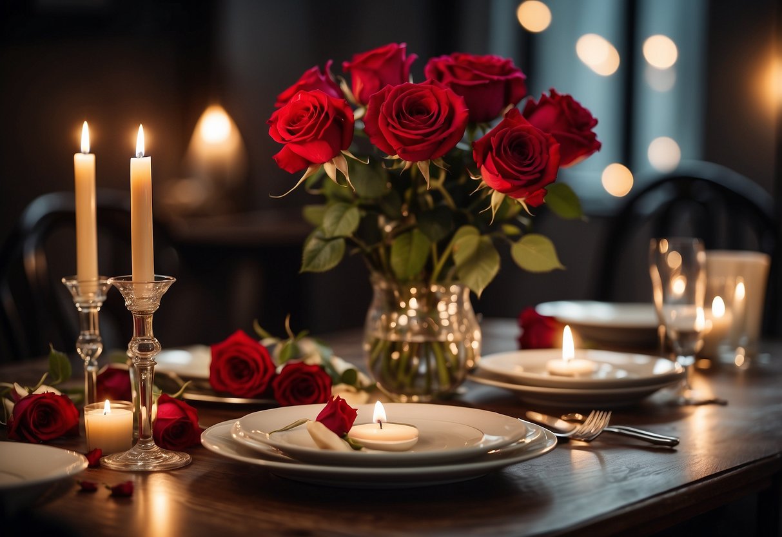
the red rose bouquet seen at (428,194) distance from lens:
1.43m
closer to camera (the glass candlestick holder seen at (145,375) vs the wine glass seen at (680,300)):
The glass candlestick holder
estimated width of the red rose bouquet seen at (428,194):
0.28m
